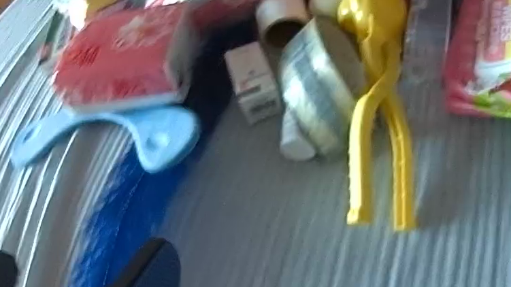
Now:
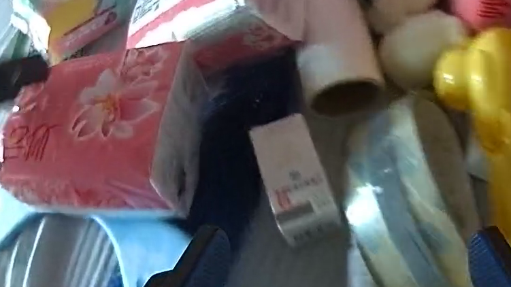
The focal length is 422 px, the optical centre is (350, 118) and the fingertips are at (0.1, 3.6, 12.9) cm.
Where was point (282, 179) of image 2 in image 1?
[244, 75]
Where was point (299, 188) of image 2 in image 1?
[254, 79]
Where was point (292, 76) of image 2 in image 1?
[254, 28]
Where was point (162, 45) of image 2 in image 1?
[171, 4]
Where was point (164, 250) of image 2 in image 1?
[165, 124]
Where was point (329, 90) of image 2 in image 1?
[275, 26]
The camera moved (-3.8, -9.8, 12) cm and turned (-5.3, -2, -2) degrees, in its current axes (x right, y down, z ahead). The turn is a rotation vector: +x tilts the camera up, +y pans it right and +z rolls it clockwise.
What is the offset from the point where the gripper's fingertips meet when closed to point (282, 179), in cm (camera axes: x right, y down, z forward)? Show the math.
Match in image 1: (244, 75)
Lens distortion: small
With the camera's turn undone = (244, 75) rotated by (5.3, 2, 2) degrees = (260, 32)
Shift in y = 32 - 179 = -147 px
Pixels from centre = 32 - 118 = -86 px
Depth = (focal length * move down - pixels from centre * move ahead) / shift = (422 * (-9.8) - (-86) * 12) / (-147) = (-4135.6 - (-1032)) / (-147) = -3103.6 / (-147) = 21.1 cm
Right of the camera = (x - centre x) * depth / focal length = (282 - 350) * 21.1 / 422 = -3.4 cm
Down from the camera = (y - centre y) * depth / focal length = (179 - 118) * 21.1 / 422 = 3.1 cm
Offset = (right, down, depth) - fingertips = (-3.4, 3.1, 21.1) - (0.1, 3.6, 12.9) = (-3.5, -0.5, 8.2) cm
Between the fingers? no
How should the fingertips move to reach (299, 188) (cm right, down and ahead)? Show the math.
Match in image 1: (254, 79)
Lens distortion: small
With the camera's turn undone = (254, 79) rotated by (5.3, 2, 2) degrees = (270, 37)
Shift in y = 37 - 188 = -151 px
Pixels from centre = 37 - 118 = -81 px
Depth = (focal length * move down - pixels from centre * move ahead) / shift = (422 * (-9.8) - (-81) * 12) / (-151) = (-4135.6 - (-972)) / (-151) = -3163.6 / (-151) = 21.0 cm
Right of the camera = (x - centre x) * depth / focal length = (299 - 350) * 21.0 / 422 = -2.5 cm
Down from the camera = (y - centre y) * depth / focal length = (188 - 118) * 21.0 / 422 = 3.5 cm
Offset = (right, down, depth) - fingertips = (-2.5, 3.5, 21.0) - (0.1, 3.6, 12.9) = (-2.6, -0.1, 8.1) cm
Between the fingers? no
